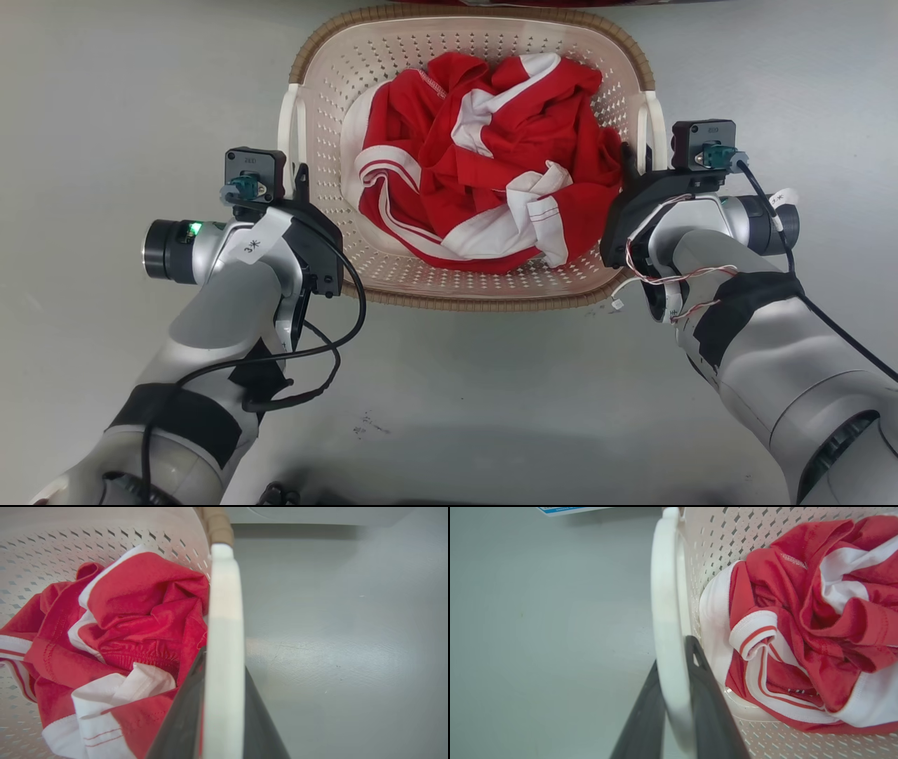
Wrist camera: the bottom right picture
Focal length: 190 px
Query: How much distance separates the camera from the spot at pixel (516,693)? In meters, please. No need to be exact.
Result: 0.28 m
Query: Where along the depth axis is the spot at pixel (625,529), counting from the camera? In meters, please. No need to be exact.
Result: 0.28 m
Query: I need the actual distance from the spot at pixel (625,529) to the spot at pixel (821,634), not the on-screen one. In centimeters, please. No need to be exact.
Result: 27 cm
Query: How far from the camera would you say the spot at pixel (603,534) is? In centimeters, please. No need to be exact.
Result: 28 cm
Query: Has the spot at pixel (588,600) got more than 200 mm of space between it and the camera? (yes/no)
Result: yes
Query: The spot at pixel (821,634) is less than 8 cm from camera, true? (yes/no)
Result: no
